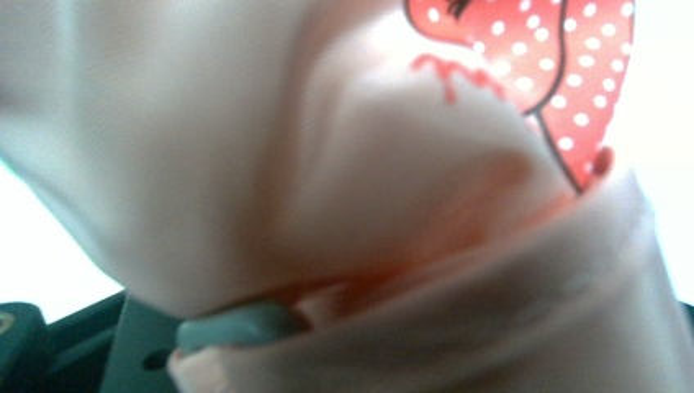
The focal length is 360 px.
Operator: Tell me how far into the scene the point at (x=647, y=74) sits, measured from the camera. In millimetres, please. Number only.
Robot: 307
Operator: Please tell me the depth of the point at (x=662, y=115) as seen from the camera. In millimetres, please. Number only.
Robot: 295
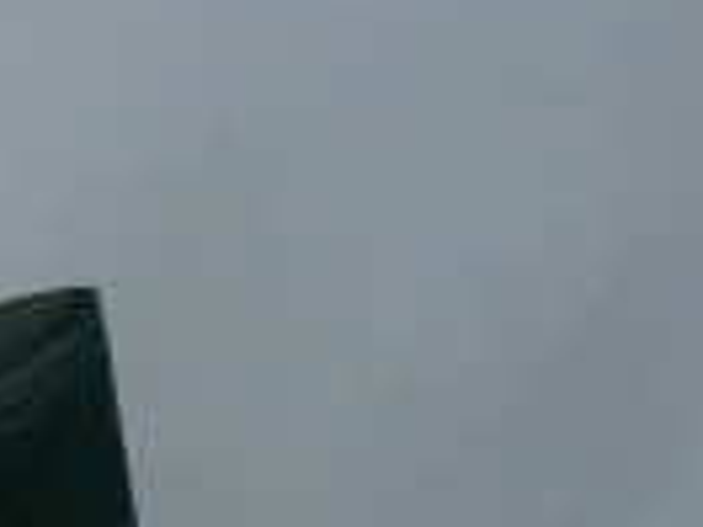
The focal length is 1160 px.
Operator: Tell me how far into the scene the point at (x=252, y=215) sits, measured from the camera. In millimetres, please. Number only.
Robot: 272
Operator: Please tell me the depth of the point at (x=620, y=146) as seen from the camera. In millimetres, please. Number only.
Robot: 266
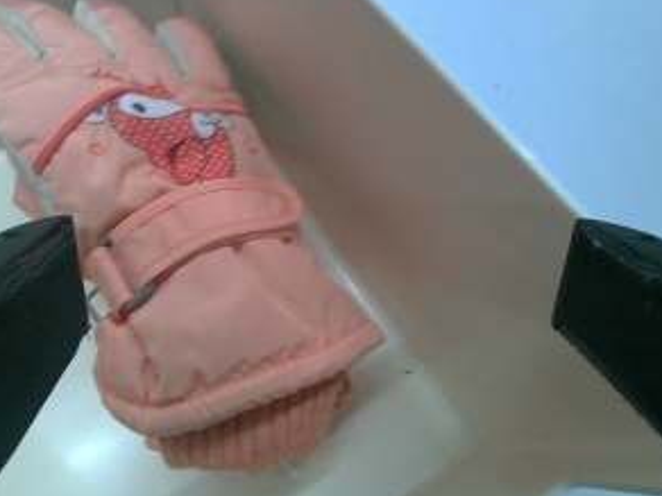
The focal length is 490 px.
Operator: Tell me how far into the scene the point at (x=148, y=349) sits, measured from the camera. In millimetres, please. Number only.
Robot: 137
Operator: Please tell me the depth of the point at (x=44, y=157) as seen from the camera. In millimetres, please. Number only.
Robot: 150
